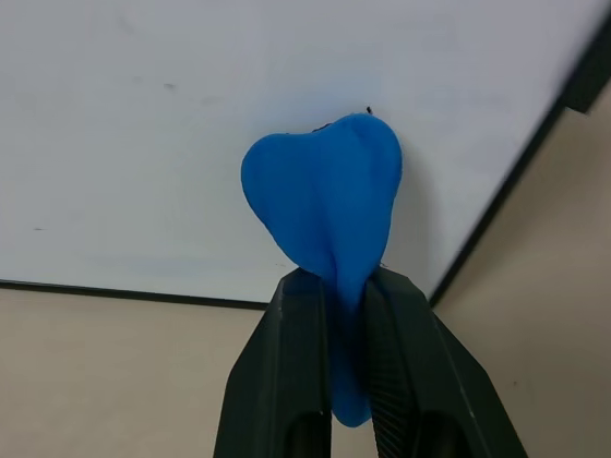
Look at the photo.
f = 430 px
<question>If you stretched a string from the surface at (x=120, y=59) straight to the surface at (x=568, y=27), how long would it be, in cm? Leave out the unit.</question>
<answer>9.6</answer>
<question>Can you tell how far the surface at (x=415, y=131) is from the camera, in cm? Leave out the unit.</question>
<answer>10.7</answer>
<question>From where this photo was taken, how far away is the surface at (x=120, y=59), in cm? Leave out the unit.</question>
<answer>9.4</answer>
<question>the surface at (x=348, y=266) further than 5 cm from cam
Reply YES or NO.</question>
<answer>YES</answer>
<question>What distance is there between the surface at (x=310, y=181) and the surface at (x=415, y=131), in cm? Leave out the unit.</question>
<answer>3.4</answer>
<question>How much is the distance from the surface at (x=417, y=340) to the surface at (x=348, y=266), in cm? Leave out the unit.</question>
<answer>2.2</answer>
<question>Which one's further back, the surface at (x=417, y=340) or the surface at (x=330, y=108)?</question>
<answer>surface at (x=330, y=108)</answer>
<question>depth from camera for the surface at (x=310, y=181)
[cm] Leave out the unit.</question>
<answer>9.0</answer>
